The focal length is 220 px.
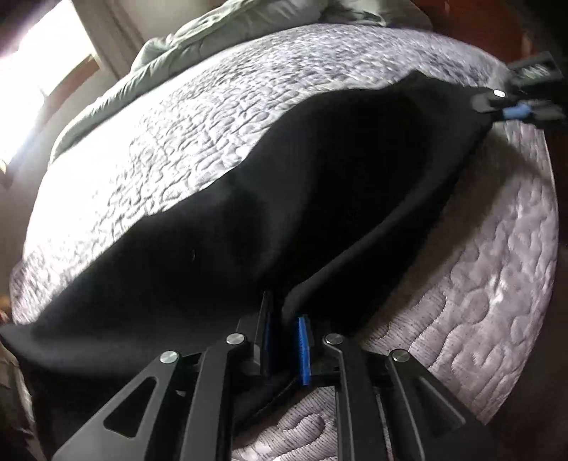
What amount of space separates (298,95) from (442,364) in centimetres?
27.8

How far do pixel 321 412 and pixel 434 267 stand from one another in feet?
0.348

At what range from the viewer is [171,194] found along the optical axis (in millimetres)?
187

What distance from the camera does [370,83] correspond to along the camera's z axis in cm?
19.9

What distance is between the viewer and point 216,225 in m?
0.129

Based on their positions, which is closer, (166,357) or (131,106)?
(166,357)

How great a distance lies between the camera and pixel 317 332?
0.279 ft

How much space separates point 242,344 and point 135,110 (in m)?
0.809

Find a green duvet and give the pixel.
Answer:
(212, 32)

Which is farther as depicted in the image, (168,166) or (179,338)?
(168,166)

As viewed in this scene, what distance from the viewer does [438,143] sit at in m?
0.116

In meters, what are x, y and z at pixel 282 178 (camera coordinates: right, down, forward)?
(-0.001, -0.038, 0.127)

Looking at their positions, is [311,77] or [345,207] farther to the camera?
[311,77]

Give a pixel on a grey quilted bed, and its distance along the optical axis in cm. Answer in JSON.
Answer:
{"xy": [195, 124], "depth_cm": 24.2}

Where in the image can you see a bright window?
(28, 71)

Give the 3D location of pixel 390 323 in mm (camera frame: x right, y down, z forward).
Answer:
(59, 45, 104)

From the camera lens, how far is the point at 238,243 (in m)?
0.125

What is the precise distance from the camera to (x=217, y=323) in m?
0.117

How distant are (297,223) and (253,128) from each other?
5.53 inches

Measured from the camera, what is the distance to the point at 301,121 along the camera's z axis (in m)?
0.125
